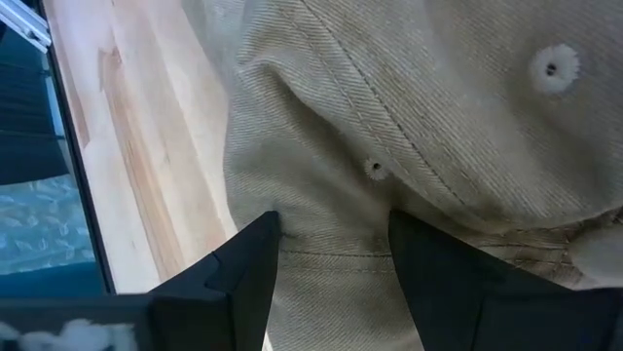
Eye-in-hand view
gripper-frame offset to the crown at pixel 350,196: 3 millimeters right, 12 millimeters up and 3 millimeters forward.
